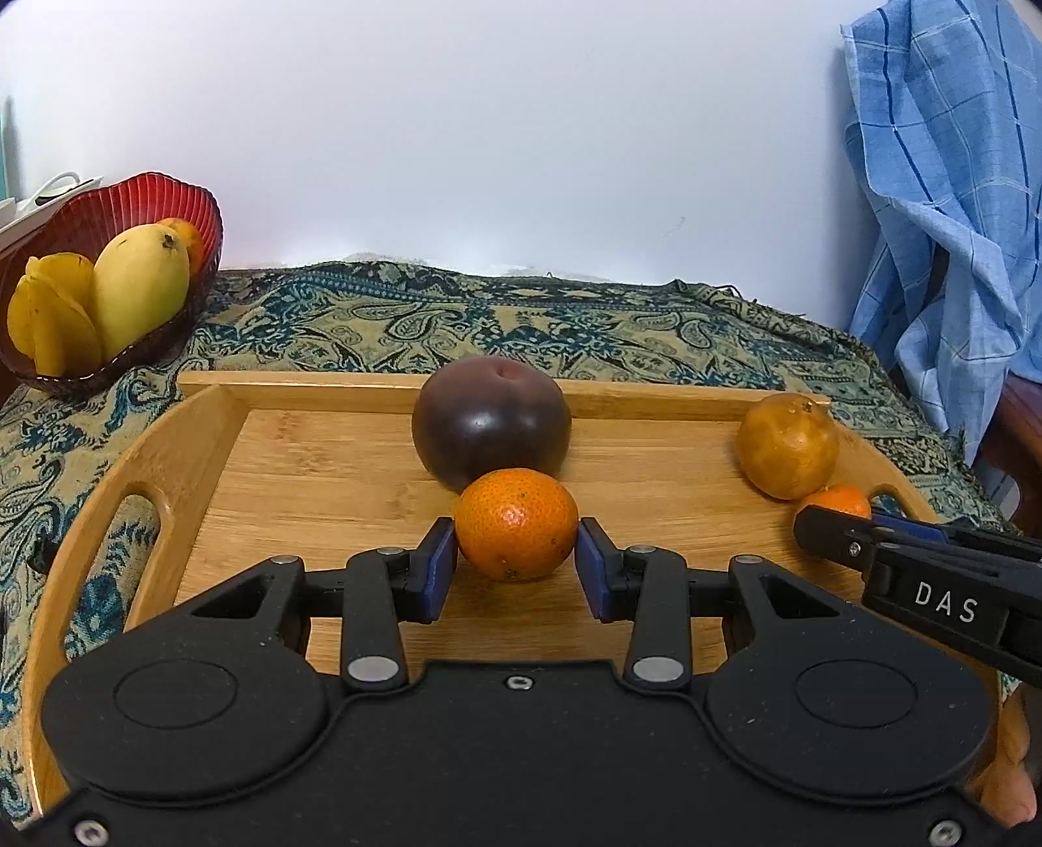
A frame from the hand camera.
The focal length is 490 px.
**Suppose the robot spins its wrist half a turn around the camera's viewing axis. Would the mango then appear left or right of the brownish-yellow orange @ x=787, y=447?**
right

**Of the small orange mandarin @ x=516, y=523 or the mango, which would a right-moving sweep hit last?**
the small orange mandarin

**Pushing it away from the image centre, which direction does the brownish-yellow orange @ x=787, y=447 go: left or right?**
right

**A robot ignoring depth compares the image sizes of the small orange mandarin @ x=516, y=523 and the mango. Would it underestimate or overestimate the true size of the mango relative to the small orange mandarin @ x=516, y=523?**
underestimate

